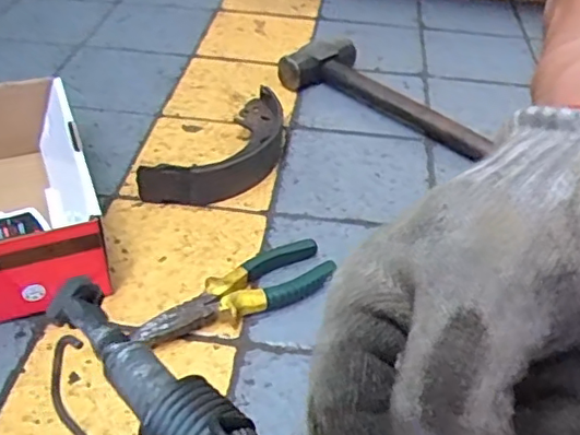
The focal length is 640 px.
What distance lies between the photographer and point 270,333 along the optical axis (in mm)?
488

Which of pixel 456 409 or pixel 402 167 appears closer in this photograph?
pixel 456 409

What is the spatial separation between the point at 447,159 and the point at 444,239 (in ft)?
1.682

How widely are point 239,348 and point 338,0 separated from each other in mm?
673

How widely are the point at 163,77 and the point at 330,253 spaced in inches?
13.86

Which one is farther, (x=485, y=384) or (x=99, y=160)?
(x=99, y=160)

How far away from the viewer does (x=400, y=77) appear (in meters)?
0.816

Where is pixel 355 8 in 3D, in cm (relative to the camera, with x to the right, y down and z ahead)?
(9.9, -31.7, 97.7)

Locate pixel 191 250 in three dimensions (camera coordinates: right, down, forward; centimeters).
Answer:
(-8.5, 2.9, 55.3)

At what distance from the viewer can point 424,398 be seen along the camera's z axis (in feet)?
0.511

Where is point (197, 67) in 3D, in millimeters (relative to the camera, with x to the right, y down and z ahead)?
(-116, -187, 802)

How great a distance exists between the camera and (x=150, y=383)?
6.42 inches

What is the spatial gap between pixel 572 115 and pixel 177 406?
0.150 metres

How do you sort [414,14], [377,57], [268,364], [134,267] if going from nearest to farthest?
[268,364] → [134,267] → [377,57] → [414,14]

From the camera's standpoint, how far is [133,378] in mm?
165

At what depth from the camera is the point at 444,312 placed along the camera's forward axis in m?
0.166

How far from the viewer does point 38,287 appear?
0.471m

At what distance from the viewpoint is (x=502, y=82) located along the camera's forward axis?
805 mm

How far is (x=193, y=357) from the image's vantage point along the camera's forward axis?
46.7 centimetres

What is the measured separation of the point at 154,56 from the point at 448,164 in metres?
0.398

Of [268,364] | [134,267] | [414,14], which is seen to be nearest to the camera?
[268,364]

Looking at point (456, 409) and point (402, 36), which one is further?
point (402, 36)

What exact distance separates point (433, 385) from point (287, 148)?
0.537 meters
